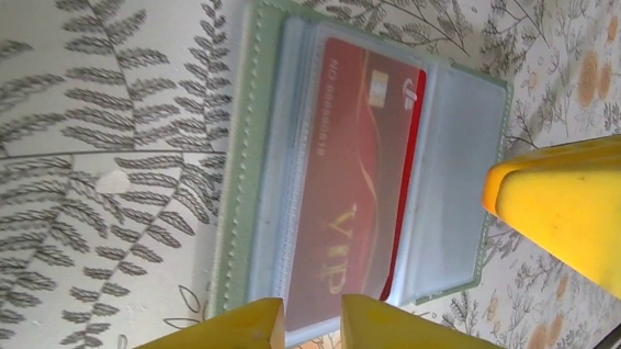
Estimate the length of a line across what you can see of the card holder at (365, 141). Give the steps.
Real span: about 9.5 cm
Opposite edges: (331, 329), (381, 40)
Span in the image = sqrt((381 - 331)^2 + (329 - 40)^2) = 293 px
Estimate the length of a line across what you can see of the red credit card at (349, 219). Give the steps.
Real span: about 8.5 cm
Opposite edges: (334, 316), (377, 54)
Span in the image = sqrt((377 - 334)^2 + (316 - 54)^2) = 266 px
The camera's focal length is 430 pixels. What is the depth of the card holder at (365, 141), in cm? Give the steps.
Depth = focal length * real span / span in the image = 430 * 9.5 / 293 = 13.9 cm
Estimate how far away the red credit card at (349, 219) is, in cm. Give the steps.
Depth = focal length * real span / span in the image = 430 * 8.5 / 266 = 13.7 cm
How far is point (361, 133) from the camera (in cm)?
13.4
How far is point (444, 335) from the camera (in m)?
0.072
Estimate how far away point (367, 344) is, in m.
0.070
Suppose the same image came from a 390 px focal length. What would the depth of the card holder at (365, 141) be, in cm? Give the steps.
Depth = focal length * real span / span in the image = 390 * 9.5 / 293 = 12.6 cm
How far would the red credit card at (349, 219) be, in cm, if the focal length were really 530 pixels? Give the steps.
Depth = focal length * real span / span in the image = 530 * 8.5 / 266 = 16.9 cm
